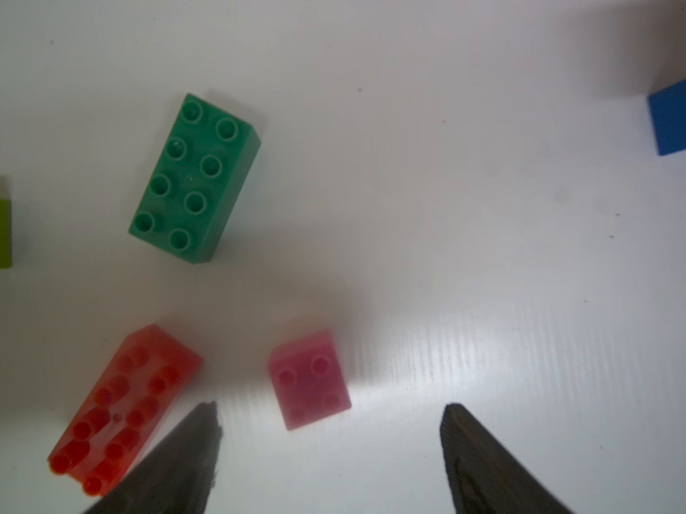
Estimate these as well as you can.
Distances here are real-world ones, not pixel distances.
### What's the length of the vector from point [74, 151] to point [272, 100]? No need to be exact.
10 cm

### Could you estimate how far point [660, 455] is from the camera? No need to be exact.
16 cm

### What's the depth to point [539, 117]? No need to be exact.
15 cm

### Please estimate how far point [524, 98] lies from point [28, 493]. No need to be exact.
31 cm

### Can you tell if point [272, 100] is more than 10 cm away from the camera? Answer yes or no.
yes

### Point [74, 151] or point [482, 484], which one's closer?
point [482, 484]

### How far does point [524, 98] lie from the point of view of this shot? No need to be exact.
15 cm

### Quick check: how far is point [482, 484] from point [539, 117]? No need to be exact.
16 cm

